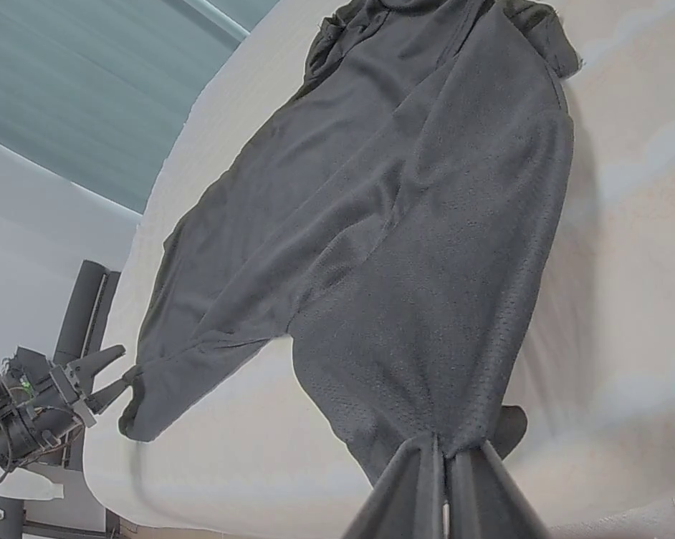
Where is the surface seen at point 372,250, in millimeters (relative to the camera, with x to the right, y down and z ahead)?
(18, -10, 197)

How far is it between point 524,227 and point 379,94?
0.20m

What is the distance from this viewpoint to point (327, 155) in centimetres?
30.3

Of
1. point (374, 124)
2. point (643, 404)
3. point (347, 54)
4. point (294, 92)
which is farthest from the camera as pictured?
point (294, 92)

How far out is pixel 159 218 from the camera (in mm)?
894

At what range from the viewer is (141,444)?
45.2 cm

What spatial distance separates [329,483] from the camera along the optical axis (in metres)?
0.19

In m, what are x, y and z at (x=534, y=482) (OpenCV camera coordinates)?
(0.066, 0.079, 0.110)

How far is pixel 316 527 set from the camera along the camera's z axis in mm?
209

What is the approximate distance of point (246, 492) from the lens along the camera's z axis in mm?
246

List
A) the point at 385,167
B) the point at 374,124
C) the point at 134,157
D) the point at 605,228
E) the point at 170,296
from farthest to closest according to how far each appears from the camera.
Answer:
the point at 134,157 > the point at 170,296 > the point at 374,124 > the point at 385,167 > the point at 605,228

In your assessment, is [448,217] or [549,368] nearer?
[549,368]

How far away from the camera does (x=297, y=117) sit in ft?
1.30

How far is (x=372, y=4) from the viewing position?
321 mm

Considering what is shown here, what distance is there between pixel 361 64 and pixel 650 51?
24.3 centimetres

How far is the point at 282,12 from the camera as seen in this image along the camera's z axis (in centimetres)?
91.7

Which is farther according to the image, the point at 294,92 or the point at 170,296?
the point at 170,296

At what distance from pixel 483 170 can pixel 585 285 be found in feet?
0.22

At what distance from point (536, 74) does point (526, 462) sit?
174 mm

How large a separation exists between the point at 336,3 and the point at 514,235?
1.928 ft

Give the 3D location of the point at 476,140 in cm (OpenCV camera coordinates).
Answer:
(6.5, -6.2, 16.3)

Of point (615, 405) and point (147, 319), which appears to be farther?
point (147, 319)

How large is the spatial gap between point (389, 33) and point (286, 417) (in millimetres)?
325
